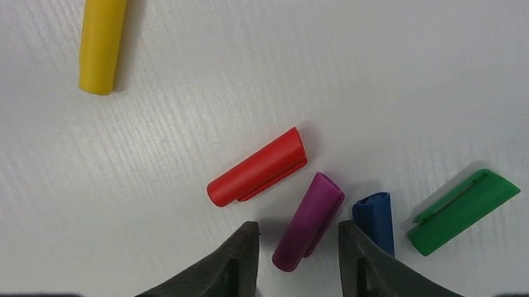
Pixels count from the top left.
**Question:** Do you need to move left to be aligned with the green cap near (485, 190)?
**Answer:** No

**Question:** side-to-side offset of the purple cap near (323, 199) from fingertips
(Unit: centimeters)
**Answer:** 0.9 cm right

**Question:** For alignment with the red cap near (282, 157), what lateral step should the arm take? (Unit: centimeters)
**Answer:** 0.5 cm left

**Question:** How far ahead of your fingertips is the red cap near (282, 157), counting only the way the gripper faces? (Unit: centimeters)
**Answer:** 1.2 cm

